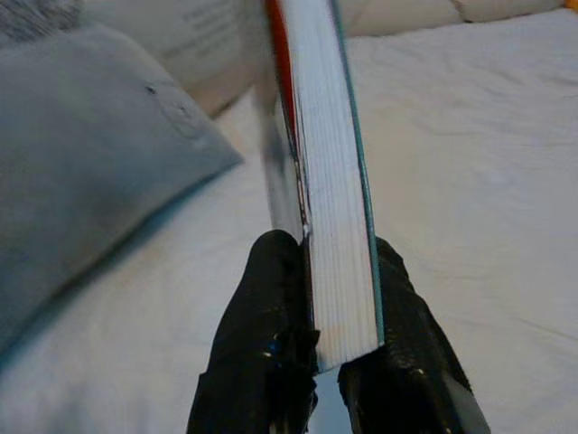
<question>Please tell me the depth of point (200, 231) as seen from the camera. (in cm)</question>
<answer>~42.6 centimetres.</answer>
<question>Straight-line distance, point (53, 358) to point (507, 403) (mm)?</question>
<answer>~361 millimetres.</answer>
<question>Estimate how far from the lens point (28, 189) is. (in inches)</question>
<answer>~12.2 inches.</answer>
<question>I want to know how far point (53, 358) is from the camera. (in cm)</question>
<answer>~32.0 centimetres.</answer>
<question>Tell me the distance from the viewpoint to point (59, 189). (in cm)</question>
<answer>~32.6 centimetres.</answer>
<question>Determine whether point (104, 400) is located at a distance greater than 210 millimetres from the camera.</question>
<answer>Yes.</answer>
